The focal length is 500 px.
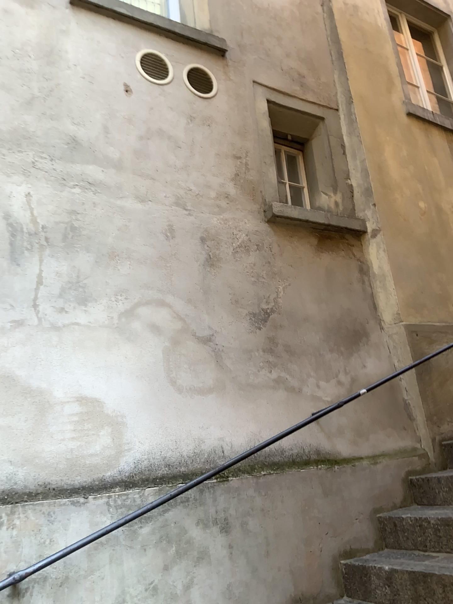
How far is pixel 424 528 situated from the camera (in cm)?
242

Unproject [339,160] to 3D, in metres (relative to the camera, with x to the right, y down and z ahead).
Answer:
(0.85, -1.06, 3.83)

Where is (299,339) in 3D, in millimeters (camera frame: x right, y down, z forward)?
(433, 236, 3027)

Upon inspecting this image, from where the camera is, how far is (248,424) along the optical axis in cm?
260

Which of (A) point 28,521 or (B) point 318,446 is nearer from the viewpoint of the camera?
(A) point 28,521

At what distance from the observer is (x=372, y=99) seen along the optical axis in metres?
4.08

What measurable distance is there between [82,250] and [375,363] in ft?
6.19

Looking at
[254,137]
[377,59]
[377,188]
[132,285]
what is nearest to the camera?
[132,285]

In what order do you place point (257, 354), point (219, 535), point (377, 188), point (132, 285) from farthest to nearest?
point (377, 188) → point (257, 354) → point (132, 285) → point (219, 535)

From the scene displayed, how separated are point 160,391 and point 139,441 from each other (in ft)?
0.88

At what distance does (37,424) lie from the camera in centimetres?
212

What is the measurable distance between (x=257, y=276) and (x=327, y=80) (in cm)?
198

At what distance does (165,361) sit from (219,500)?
713mm

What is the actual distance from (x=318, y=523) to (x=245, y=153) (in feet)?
7.53

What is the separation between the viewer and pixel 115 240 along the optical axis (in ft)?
8.85

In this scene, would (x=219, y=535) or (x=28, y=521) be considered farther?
(x=219, y=535)

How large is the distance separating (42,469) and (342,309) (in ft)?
6.74

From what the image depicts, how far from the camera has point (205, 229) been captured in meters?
3.04

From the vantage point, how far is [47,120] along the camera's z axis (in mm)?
2705

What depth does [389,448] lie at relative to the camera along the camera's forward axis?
291 centimetres

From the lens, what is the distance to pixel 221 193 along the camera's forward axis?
3.19 metres

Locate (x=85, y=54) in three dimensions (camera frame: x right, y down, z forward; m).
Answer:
(-0.83, -1.44, 2.95)
